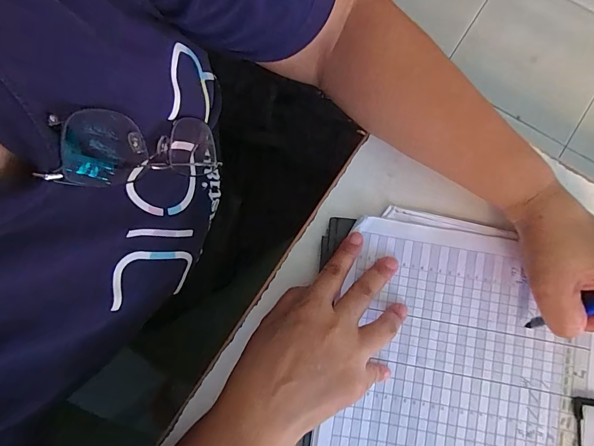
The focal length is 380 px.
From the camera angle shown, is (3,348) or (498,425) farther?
(498,425)

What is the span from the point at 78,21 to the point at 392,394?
0.33 meters

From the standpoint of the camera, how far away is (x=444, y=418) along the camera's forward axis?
0.31 m

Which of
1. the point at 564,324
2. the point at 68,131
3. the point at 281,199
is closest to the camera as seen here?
the point at 68,131

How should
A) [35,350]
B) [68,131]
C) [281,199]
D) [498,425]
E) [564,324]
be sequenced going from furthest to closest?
[281,199]
[498,425]
[564,324]
[35,350]
[68,131]

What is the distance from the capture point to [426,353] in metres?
0.32

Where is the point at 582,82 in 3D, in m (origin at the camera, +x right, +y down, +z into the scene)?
(0.782, -0.384, 1.027)

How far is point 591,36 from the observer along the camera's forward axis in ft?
3.50

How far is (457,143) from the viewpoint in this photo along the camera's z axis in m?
0.29

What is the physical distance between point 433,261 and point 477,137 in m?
0.11

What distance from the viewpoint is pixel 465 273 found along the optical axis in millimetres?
323

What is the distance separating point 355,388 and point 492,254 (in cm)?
17.1

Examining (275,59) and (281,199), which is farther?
(281,199)

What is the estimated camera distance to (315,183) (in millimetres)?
479

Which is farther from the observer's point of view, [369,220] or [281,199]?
[281,199]

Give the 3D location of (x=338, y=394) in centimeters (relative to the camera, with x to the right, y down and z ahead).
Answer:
(2.8, 11.5, 25.2)

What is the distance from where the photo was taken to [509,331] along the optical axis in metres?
0.31

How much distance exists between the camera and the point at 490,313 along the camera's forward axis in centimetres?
31.8

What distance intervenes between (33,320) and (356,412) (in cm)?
24.4

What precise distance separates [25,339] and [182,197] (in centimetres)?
14.4

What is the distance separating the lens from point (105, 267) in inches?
10.18

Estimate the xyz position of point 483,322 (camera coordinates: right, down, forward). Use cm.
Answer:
(15.7, 8.4, 31.7)

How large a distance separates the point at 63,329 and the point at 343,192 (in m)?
0.24
